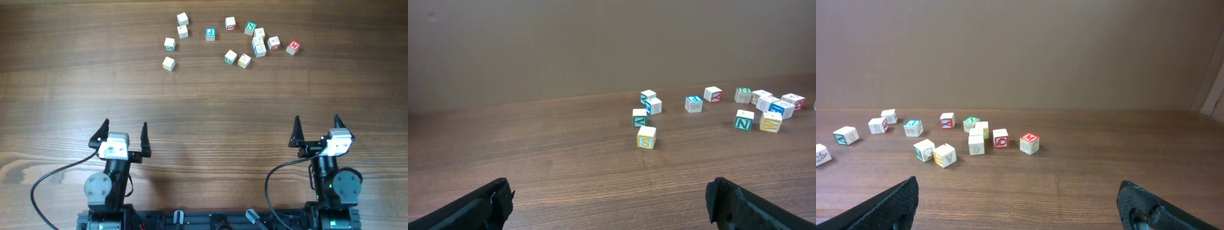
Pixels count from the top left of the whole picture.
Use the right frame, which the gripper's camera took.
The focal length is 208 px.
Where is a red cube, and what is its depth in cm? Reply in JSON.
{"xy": [1029, 143], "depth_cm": 41.5}
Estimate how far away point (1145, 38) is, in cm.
53.8
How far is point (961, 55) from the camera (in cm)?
56.9
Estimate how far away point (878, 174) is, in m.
0.37
